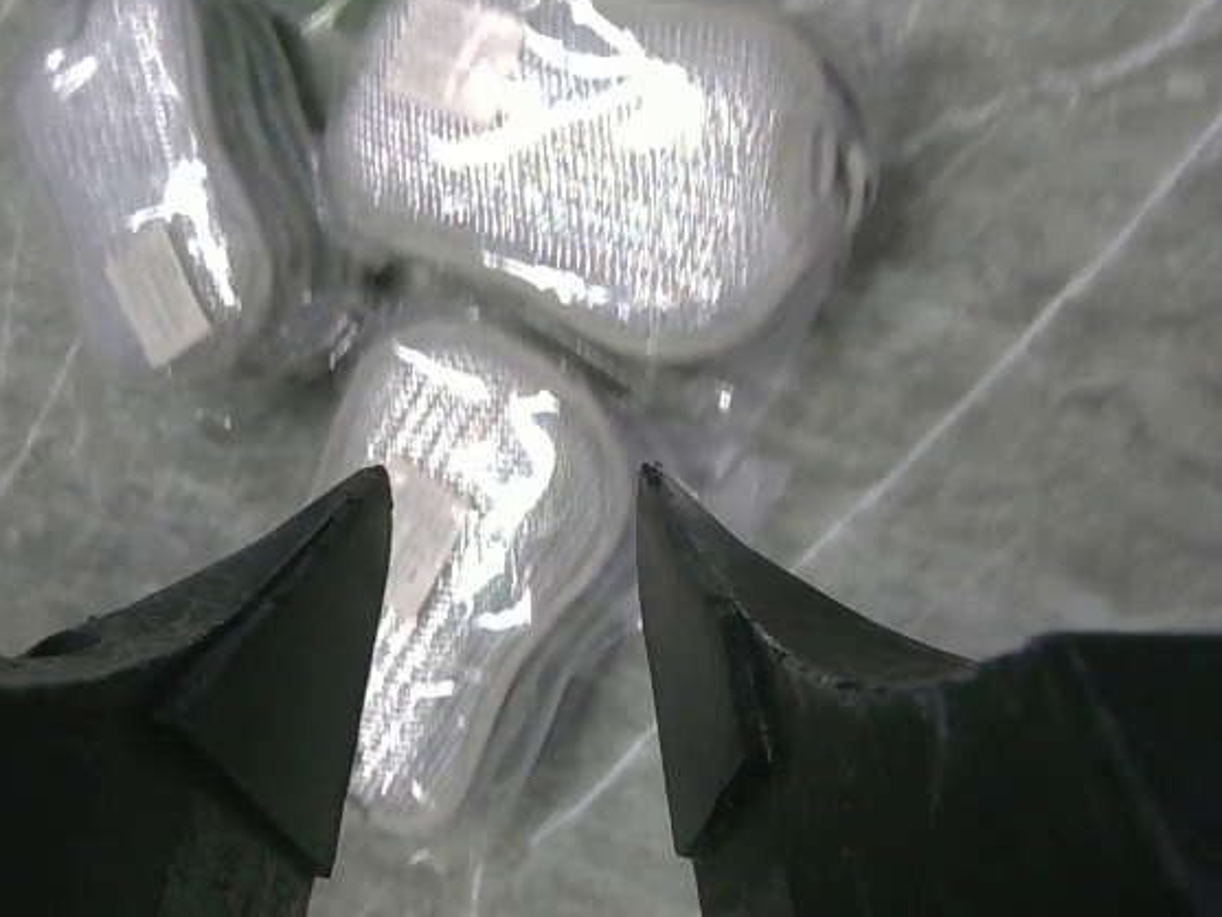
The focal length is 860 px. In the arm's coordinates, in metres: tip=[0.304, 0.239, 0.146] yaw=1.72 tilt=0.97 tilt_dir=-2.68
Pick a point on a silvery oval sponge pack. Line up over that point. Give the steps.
Silvery oval sponge pack: pixel (632, 161)
Spot straight below the gripper: (685, 457)
Offset right in the image ~ -0.003 m
Offset up in the image ~ 0.078 m
Image right, in the arm's axes = (cos(yaw), sin(yaw)) = (cos(1.72), sin(1.72)) = (-0.149, 0.989)
Image up, in the arm's axes = (-sin(yaw), cos(yaw)) = (-0.989, -0.149)
Move = offset right * image right + offset up * image up = -0.003 * (-0.149, 0.989) + 0.078 * (-0.989, -0.149) = (-0.077, -0.015) m
Goal = tip + move = (0.304, 0.239) + (-0.077, -0.015) = (0.227, 0.224) m
Length of the move = sqrt((-0.077)**2 + (-0.015)**2) = 0.078 m
Already lined up (within 0.02 m)? 0.078 >= 0.02, so no
